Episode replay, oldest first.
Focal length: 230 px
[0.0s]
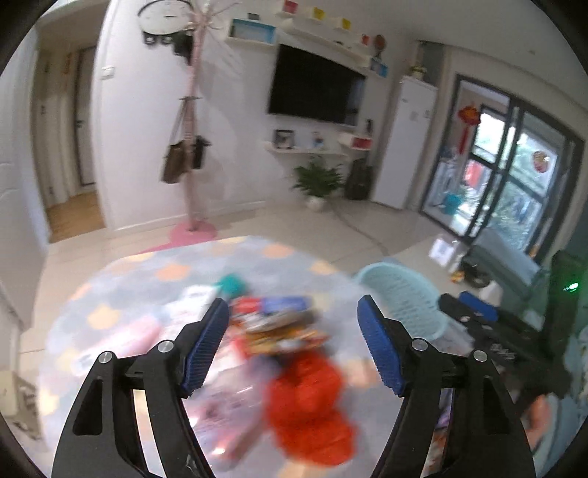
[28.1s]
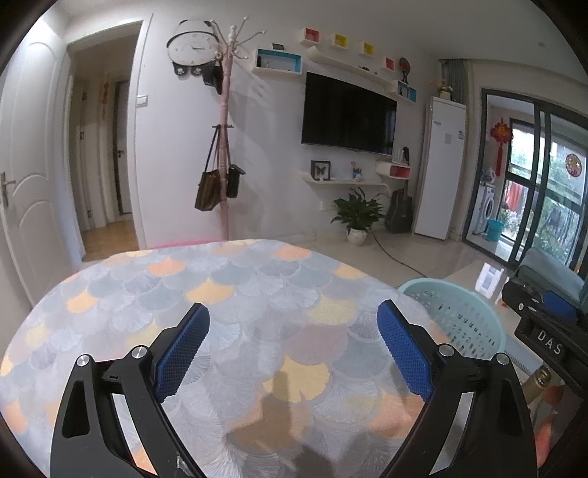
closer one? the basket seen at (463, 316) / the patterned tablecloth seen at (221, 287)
the patterned tablecloth
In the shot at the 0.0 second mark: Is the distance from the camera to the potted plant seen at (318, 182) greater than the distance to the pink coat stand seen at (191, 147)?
yes
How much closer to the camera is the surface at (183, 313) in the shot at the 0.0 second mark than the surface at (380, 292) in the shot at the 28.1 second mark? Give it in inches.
2.0 inches
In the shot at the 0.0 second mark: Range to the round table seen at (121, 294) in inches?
~10.8 inches
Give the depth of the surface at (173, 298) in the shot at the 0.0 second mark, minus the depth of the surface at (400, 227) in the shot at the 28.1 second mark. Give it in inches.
-86.5 inches
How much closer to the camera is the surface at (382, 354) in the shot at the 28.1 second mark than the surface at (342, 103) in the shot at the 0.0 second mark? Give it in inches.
66.2 inches
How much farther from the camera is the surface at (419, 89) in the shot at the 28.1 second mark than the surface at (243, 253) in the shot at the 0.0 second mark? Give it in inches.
60.0 inches
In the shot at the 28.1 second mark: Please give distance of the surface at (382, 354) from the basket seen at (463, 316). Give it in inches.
~15.6 inches
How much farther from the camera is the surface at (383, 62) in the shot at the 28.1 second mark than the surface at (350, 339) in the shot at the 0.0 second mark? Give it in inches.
51.7 inches
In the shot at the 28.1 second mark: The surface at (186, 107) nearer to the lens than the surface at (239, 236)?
yes
